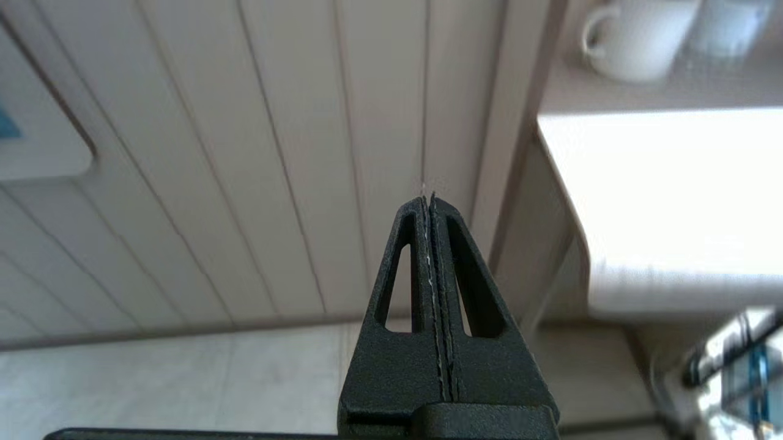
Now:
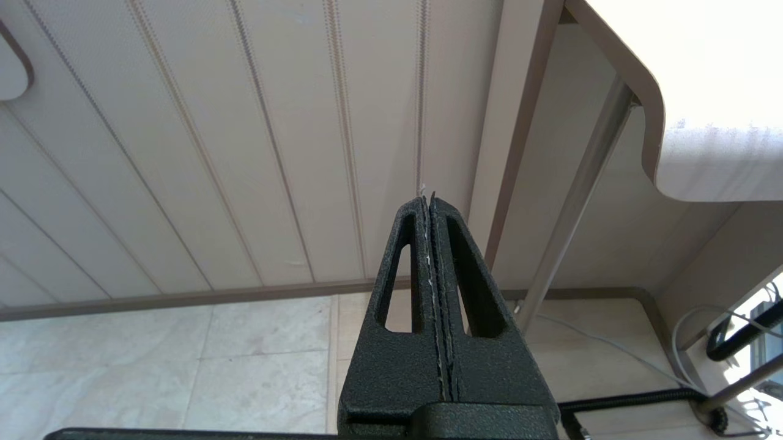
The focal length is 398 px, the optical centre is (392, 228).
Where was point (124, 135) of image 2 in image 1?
[165, 197]
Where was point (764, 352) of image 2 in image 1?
[732, 381]
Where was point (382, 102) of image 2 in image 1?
[388, 172]
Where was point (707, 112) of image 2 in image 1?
[620, 260]
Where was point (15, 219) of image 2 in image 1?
[62, 262]
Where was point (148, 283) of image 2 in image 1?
[174, 314]
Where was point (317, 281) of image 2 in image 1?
[327, 311]
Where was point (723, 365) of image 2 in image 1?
[695, 393]
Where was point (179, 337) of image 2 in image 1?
[204, 365]
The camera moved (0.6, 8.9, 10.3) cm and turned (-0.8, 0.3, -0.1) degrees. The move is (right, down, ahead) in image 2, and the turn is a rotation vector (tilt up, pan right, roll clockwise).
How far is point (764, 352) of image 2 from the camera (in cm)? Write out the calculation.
In image 1: (732, 381)
Lens distortion: small
Without the rotation = (732, 381) rotated by (0.8, -0.3, 0.1) degrees = (726, 375)
Shift in x = 726 - 764 = -38 px
Pixels from centre = 726 - 392 = 334 px
Depth = (focal length * move right - pixels from centre * move ahead) / shift = (398 * 0.6 - 334 * 10.3) / (-38) = (238.8 - 3440.2) / (-38) = -3201.4 / (-38) = 84.2 cm
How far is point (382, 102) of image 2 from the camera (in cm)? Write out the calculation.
In image 1: (388, 172)
Lens distortion: small
Without the rotation = (388, 172) rotated by (0.8, -0.3, 0.1) degrees = (386, 166)
Shift in y = 166 - 102 = 64 px
Pixels from centre = 166 - 228 = -62 px
Depth = (focal length * move down - pixels from centre * move ahead) / shift = (398 * 8.9 - (-62) * 10.3) / 64 = (3542.2 - (-638.6)) / 64 = 4180.8 / 64 = 65.3 cm
